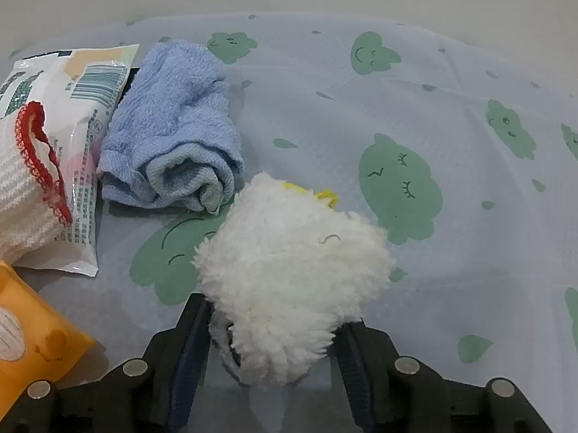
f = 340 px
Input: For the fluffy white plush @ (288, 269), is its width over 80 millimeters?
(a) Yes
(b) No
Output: (b)
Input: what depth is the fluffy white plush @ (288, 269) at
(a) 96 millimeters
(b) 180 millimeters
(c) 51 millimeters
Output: (a)
